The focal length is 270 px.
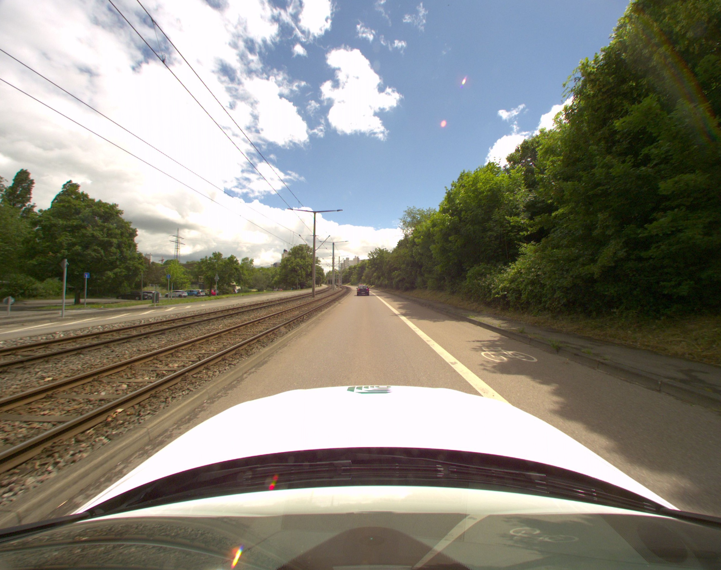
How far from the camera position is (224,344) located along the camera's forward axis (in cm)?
734

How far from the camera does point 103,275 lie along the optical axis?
87.5 ft

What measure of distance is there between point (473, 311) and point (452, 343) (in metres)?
7.03

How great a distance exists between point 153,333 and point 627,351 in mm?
12500

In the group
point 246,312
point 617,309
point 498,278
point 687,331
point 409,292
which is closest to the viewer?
point 687,331

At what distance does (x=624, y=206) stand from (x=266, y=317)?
1326 cm

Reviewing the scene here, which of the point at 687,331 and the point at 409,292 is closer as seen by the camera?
the point at 687,331

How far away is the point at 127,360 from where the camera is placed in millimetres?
5381

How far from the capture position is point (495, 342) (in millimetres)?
6991

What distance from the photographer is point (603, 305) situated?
7246 mm

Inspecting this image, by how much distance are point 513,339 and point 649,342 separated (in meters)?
2.53

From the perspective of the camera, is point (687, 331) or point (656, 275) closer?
point (687, 331)

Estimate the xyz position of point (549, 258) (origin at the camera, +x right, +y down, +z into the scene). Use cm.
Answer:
(483, -64, 708)

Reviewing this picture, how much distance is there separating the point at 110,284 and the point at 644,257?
3888 cm

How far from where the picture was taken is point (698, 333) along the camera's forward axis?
16.7 ft

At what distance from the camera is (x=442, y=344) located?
676 cm

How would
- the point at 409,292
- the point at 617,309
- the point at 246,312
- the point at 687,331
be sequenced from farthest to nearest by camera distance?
the point at 409,292 → the point at 246,312 → the point at 617,309 → the point at 687,331

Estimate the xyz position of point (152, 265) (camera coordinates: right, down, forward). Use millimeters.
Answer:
(-43587, -3514, 55080)

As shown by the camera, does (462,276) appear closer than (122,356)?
No

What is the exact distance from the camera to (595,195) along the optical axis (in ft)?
21.1

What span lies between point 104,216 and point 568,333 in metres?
38.5

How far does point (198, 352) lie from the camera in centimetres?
663

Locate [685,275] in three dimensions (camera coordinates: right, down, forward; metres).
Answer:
(6.57, -0.15, 5.53)
